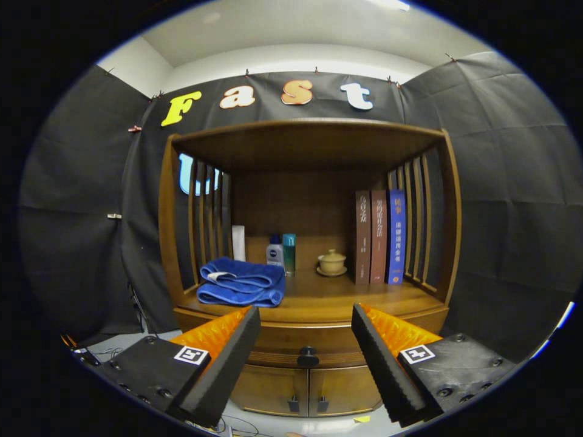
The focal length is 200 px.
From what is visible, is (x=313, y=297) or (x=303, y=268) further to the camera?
(x=303, y=268)

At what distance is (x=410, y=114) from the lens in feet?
3.10

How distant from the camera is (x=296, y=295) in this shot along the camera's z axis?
0.41 m

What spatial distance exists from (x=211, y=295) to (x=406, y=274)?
0.47 meters

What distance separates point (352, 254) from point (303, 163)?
1.091 feet

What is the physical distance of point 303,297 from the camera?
40.0 cm

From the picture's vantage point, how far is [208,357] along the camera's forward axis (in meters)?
0.06

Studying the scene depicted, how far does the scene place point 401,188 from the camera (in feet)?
1.63

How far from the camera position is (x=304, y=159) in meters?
0.52

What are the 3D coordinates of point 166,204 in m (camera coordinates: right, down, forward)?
(-0.239, -0.032, 0.323)

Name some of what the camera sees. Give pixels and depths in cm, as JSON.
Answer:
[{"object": "lidded cup", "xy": [331, 262], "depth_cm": 53.3}, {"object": "folded blue towel", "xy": [241, 282], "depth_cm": 38.4}]

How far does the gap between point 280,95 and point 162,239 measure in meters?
1.17

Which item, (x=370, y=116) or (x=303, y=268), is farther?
(x=370, y=116)

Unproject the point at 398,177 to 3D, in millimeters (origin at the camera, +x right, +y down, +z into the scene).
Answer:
(308, -142, 512)

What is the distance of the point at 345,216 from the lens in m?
0.63

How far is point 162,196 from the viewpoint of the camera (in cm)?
31.6

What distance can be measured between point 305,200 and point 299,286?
316 millimetres

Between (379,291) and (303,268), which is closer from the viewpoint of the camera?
(379,291)
